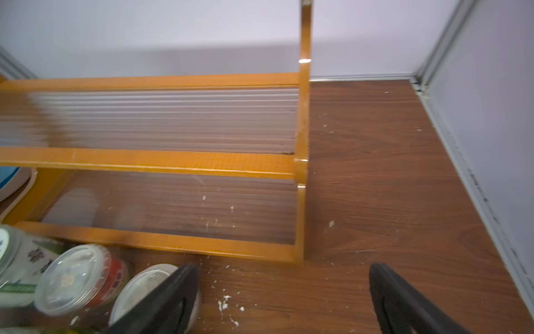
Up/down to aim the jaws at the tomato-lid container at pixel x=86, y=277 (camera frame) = Down
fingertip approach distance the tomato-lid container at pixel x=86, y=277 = 8 cm
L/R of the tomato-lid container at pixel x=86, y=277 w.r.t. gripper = Left
